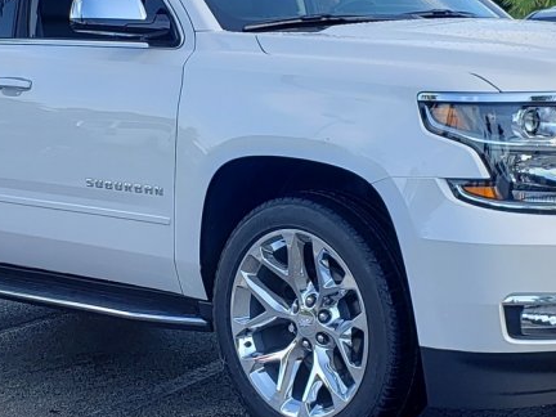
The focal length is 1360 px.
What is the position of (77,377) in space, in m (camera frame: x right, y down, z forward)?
(-0.85, 0.72, 5.79)

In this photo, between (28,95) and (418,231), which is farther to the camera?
(28,95)

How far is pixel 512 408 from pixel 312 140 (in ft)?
3.46

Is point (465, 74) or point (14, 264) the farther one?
point (14, 264)

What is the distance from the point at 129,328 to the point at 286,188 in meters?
2.31

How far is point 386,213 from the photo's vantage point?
436 centimetres

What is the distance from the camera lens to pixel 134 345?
6.40 m

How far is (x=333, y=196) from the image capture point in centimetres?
449

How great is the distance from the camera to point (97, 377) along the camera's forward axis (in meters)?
5.78

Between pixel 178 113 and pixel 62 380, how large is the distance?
151cm

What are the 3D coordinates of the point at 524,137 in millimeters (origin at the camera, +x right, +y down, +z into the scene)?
(735, -213, 4049)

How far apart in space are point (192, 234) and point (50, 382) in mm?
1255

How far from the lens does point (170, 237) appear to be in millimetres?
4926

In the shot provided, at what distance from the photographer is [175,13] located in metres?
5.03

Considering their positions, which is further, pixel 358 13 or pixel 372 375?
pixel 358 13

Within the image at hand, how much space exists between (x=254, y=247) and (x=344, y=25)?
980 millimetres

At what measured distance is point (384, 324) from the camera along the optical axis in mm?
4280

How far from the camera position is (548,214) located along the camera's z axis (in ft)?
13.2

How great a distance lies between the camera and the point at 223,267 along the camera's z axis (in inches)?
186

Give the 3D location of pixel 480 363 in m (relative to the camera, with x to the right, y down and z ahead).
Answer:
(0.61, 0.47, 4.10)

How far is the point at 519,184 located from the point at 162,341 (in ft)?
9.31
